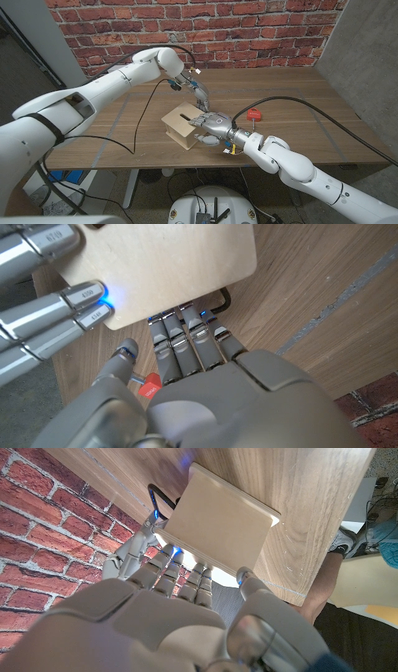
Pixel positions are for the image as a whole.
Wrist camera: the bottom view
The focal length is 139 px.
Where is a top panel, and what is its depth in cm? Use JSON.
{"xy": [221, 525], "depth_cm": 18.6}
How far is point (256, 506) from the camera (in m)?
0.198
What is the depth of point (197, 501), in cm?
18.8
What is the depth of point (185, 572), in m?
1.086
